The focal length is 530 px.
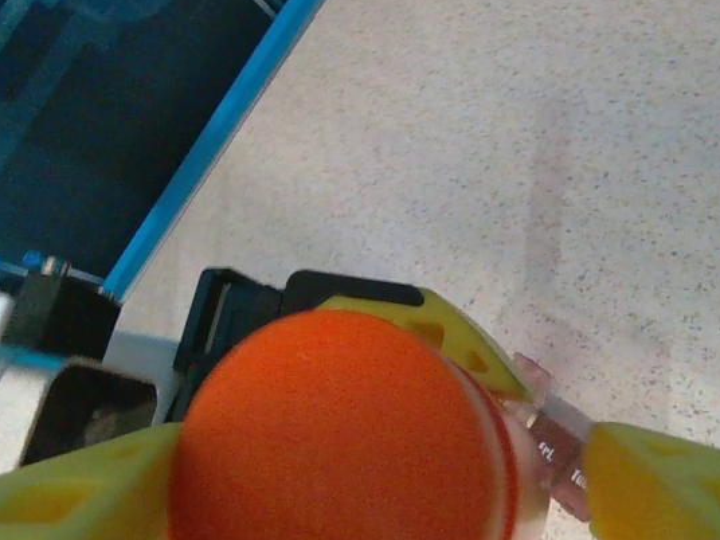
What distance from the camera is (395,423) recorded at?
0.238 feet

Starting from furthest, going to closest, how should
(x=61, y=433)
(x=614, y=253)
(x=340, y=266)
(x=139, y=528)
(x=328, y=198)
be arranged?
(x=328, y=198), (x=340, y=266), (x=614, y=253), (x=61, y=433), (x=139, y=528)

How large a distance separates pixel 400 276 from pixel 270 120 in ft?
0.950

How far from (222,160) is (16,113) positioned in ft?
0.711

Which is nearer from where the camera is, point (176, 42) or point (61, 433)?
point (61, 433)

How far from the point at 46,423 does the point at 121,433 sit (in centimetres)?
2.7

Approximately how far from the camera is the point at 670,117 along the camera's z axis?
381 mm

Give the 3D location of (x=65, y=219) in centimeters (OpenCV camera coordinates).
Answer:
(-35.8, -6.2, 65.1)

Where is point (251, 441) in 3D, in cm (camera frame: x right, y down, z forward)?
(-1.6, 2.5, 7.8)

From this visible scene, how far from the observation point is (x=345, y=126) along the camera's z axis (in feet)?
1.840

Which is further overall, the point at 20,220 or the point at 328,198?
the point at 20,220

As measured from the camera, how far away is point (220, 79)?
707 mm

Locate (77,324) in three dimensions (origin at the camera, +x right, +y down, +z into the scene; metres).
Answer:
(-0.060, 0.012, 0.115)

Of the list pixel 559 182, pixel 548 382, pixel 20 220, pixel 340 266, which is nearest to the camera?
pixel 548 382

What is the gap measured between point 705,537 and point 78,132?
2.277 feet

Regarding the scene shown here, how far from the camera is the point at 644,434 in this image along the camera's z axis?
82mm

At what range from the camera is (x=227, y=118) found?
2.285 feet

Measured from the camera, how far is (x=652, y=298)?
349 millimetres

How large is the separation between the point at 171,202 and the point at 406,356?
683mm

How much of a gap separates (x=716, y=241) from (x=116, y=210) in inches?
25.89

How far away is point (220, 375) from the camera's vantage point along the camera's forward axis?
0.085 m

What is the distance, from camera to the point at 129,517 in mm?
73

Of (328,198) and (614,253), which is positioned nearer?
(614,253)
